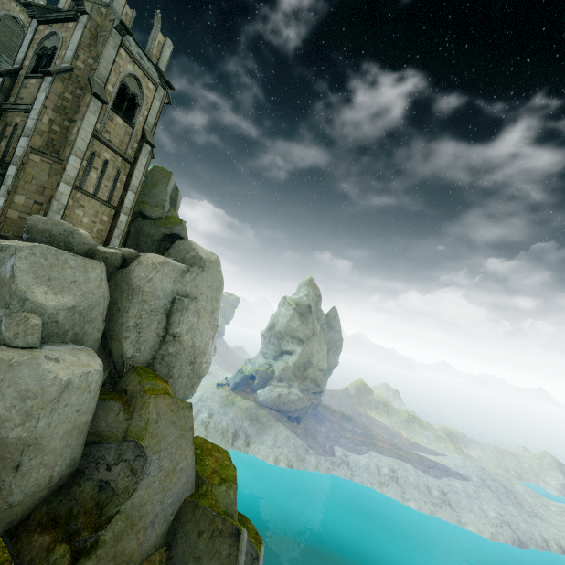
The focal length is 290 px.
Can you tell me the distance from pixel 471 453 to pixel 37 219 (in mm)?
92889

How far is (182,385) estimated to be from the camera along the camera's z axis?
19.5m

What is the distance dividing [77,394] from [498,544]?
55714mm

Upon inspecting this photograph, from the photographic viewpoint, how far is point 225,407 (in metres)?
52.0

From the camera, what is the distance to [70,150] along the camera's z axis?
16199 millimetres

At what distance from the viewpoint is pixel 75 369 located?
11970 millimetres

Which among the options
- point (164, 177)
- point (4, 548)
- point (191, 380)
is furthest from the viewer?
point (164, 177)

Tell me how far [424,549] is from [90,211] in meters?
51.3

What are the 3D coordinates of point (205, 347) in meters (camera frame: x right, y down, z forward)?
(-5.67, 4.81, 21.53)

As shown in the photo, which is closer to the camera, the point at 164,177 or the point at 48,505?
the point at 48,505

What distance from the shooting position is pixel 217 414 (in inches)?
1988

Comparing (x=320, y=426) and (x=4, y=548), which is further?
(x=320, y=426)

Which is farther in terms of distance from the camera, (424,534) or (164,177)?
(424,534)

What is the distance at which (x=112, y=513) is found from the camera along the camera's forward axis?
12.8m

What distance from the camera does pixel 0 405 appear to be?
10435 millimetres

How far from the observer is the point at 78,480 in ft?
43.3

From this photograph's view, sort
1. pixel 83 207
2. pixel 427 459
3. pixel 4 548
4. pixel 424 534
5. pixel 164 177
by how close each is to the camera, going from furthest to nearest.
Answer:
pixel 427 459 > pixel 424 534 > pixel 164 177 > pixel 83 207 > pixel 4 548

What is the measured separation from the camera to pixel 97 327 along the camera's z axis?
1531cm

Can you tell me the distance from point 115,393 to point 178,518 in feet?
23.0

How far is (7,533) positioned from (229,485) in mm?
9770

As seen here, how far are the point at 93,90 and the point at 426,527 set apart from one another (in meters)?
58.7

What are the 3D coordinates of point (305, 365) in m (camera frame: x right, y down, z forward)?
(4.92, 17.44, 61.54)

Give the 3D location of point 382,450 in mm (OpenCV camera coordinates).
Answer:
(18126, 30391, 52897)
